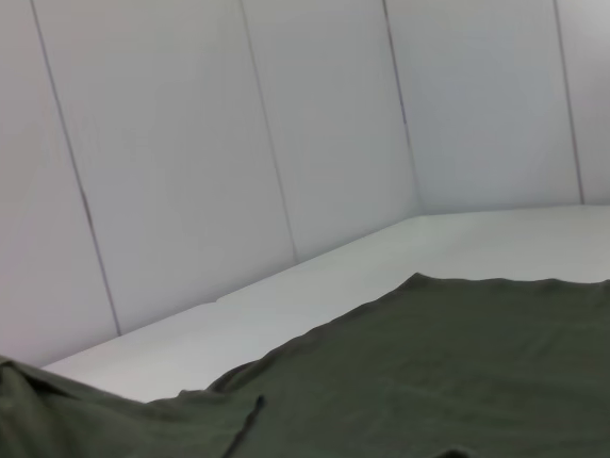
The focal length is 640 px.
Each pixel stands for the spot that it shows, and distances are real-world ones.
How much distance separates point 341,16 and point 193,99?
0.412 meters

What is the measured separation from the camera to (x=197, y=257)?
1.126 m

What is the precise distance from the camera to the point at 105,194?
40.23 inches

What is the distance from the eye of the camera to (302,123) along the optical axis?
128.1cm

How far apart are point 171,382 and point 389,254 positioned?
0.541 metres

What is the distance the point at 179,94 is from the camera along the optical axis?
1108mm

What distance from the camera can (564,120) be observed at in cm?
117.4

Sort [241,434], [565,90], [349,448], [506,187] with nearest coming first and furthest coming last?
1. [349,448]
2. [241,434]
3. [565,90]
4. [506,187]

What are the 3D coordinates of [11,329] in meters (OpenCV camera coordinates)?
(-0.416, 0.143, 0.932)

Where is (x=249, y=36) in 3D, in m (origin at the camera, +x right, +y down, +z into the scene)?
(-0.103, -0.358, 1.201)

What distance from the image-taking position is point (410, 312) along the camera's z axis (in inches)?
31.19

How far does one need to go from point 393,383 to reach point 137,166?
2.080ft

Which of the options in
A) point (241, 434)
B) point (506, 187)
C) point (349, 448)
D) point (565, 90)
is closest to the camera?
point (349, 448)

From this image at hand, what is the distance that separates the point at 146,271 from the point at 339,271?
1.063ft

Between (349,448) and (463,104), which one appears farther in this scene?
(463,104)

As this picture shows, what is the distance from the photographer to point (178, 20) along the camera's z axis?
3.633 feet

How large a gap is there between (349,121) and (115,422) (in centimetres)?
91.8

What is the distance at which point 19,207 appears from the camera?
941 millimetres

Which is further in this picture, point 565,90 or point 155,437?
point 565,90

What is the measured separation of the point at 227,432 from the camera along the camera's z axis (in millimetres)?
566

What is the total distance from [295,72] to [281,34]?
3.01 inches

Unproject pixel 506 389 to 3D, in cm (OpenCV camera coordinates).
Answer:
(16.5, 13.1, 53.1)

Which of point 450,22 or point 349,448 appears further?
point 450,22
